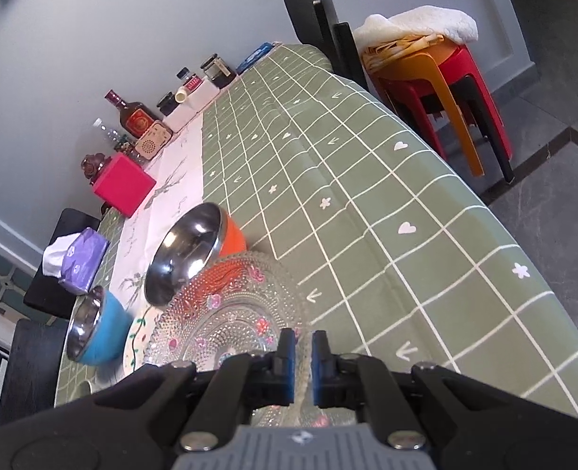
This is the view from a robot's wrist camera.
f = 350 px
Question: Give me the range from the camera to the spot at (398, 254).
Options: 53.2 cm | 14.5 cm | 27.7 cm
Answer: 27.7 cm

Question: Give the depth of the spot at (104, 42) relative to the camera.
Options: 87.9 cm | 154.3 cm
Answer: 87.9 cm

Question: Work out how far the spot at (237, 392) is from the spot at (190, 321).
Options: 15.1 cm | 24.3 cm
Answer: 15.1 cm

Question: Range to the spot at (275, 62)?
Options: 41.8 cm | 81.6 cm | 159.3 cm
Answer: 81.6 cm

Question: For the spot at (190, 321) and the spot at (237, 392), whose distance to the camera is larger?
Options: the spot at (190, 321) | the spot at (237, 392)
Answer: the spot at (190, 321)

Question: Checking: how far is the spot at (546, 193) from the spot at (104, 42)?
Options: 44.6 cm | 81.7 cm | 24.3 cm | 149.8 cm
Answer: 149.8 cm

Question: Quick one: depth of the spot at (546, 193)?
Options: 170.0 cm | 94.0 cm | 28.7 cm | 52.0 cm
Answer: 94.0 cm

